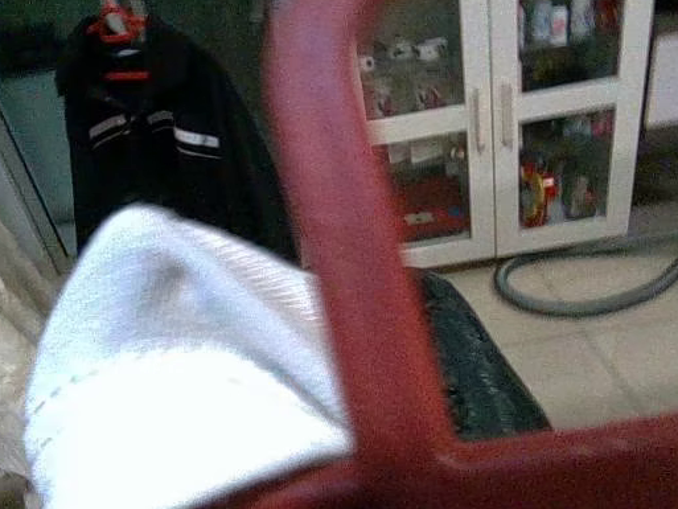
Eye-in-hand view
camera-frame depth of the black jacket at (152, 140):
76.4 cm
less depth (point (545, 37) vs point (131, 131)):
point (131, 131)
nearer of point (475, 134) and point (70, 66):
point (70, 66)
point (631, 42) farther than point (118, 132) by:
43.5 cm
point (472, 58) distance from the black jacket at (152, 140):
81.9 cm
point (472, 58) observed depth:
125.4 cm
